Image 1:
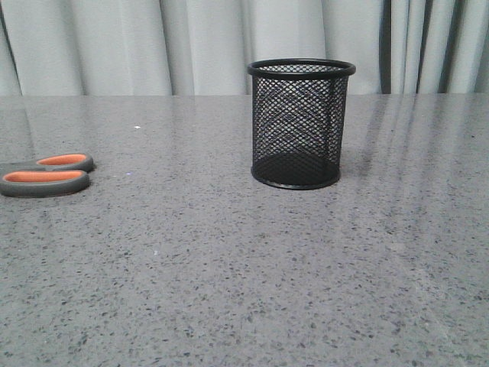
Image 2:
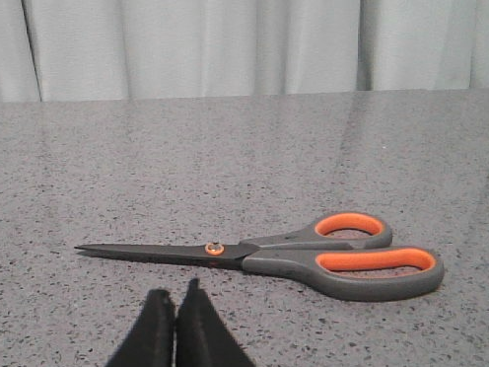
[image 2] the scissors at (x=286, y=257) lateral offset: right 6.1 cm
